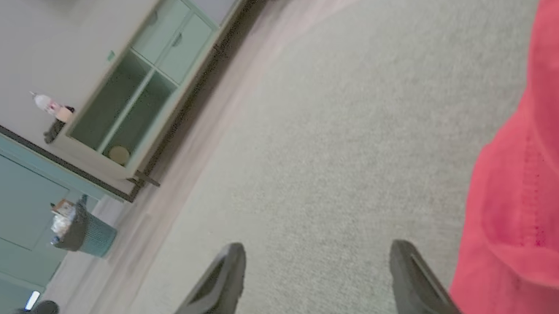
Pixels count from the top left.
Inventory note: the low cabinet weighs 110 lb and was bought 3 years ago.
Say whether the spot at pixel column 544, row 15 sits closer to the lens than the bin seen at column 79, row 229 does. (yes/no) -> Yes.
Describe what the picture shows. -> A tilted view from a gripper shows a large grey-green carpet-like surface, a low cabinet against a wall, a bin on a wood-look floor and red fabric at the right edge.
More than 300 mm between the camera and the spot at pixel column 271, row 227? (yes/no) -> No.
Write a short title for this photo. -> Tilted view of a living space
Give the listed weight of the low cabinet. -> 110 lb
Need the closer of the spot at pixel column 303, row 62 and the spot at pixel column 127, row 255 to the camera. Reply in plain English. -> Of the spot at pixel column 127, row 255 and the spot at pixel column 303, row 62, the one nearer the lens is the spot at pixel column 303, row 62.
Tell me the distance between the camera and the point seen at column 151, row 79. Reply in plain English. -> The depth of the point seen at column 151, row 79 is 2133 mm.
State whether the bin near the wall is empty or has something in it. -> The bin has something in it, with pale material showing at the top.
